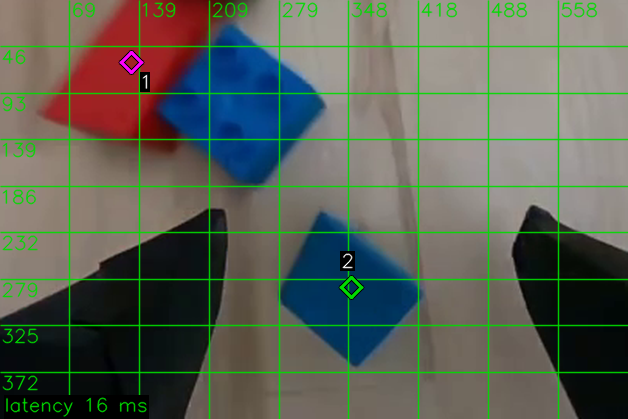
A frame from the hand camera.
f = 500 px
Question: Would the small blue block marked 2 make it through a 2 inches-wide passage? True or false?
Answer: True

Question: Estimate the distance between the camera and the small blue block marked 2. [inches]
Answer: The small blue block marked 2 appears at a camera distance of 5.3 inches.

